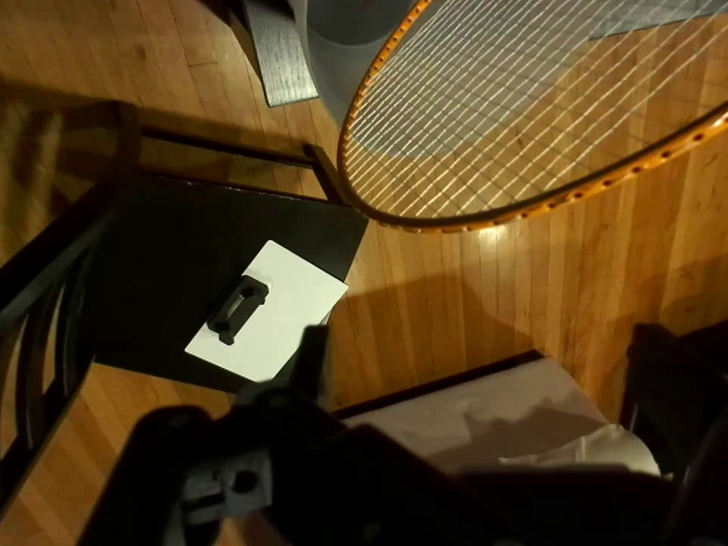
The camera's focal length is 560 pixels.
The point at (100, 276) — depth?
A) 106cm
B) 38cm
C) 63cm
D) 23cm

A) 106cm

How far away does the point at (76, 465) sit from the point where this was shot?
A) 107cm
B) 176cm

B) 176cm

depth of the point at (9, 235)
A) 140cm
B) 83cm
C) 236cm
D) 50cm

A) 140cm

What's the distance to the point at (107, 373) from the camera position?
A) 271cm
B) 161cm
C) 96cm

B) 161cm

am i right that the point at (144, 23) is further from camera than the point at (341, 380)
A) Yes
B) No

B) No

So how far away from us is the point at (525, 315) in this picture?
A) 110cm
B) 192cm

B) 192cm

